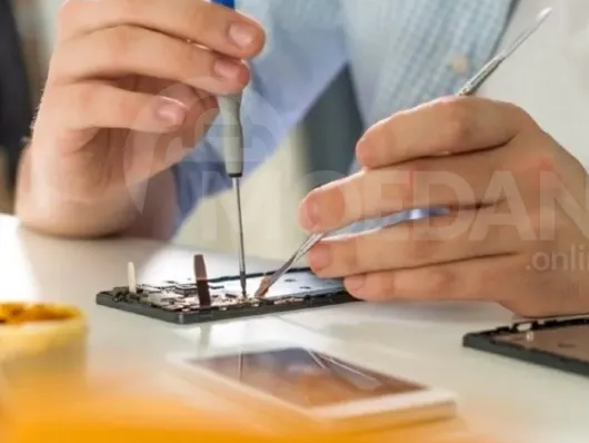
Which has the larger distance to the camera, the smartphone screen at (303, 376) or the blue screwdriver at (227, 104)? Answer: the blue screwdriver
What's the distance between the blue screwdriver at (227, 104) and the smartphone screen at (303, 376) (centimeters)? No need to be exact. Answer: 24 centimeters
